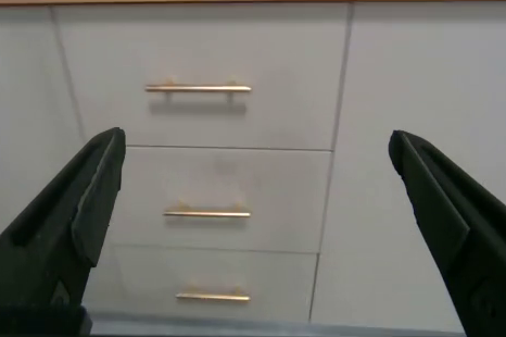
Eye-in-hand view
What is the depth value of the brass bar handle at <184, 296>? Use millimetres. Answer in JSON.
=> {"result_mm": 761}
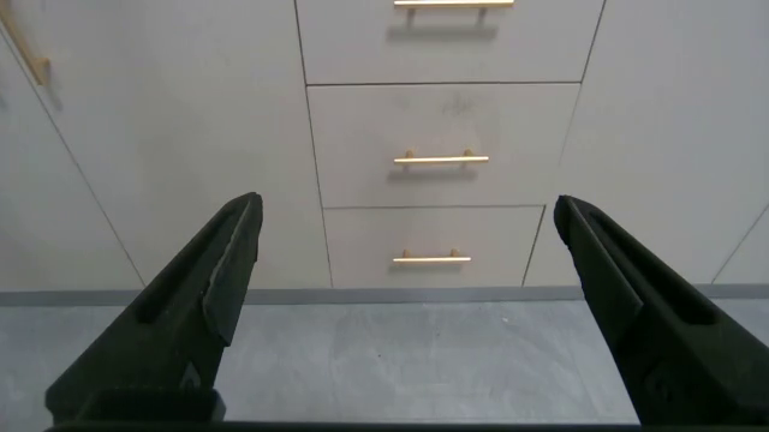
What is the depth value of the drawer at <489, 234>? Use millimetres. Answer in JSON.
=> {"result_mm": 756}
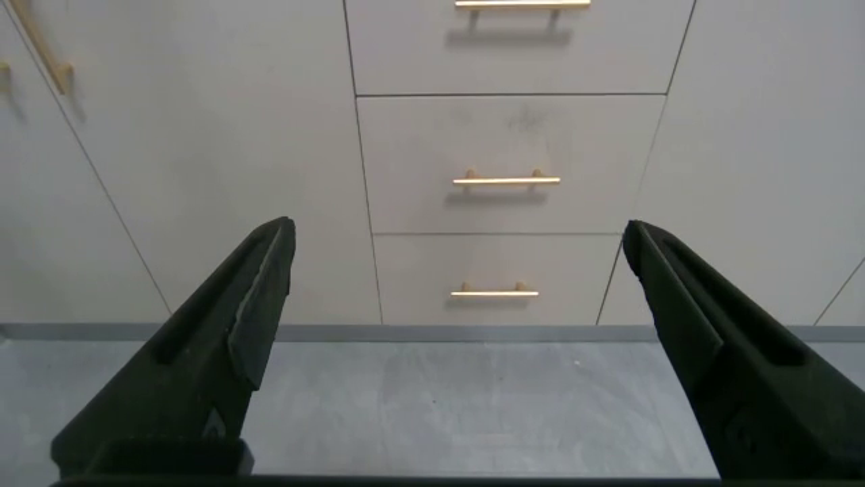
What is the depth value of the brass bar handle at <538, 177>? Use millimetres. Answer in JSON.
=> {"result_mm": 637}
